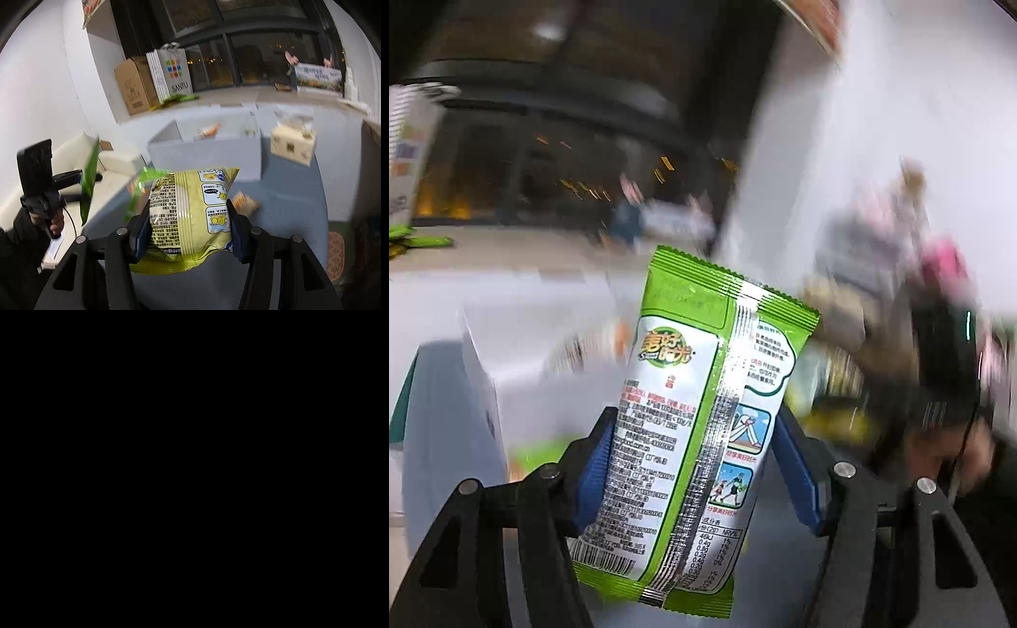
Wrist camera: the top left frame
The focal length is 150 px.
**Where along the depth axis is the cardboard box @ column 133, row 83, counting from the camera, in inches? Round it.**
32 in

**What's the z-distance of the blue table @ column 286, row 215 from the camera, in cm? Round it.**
22 cm

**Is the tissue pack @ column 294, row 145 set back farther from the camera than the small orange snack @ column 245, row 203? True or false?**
true

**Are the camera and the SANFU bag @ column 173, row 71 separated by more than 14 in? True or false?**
true

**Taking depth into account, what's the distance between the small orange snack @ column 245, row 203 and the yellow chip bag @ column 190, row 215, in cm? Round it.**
21 cm

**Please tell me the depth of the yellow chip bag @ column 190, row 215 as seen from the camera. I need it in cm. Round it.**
9 cm

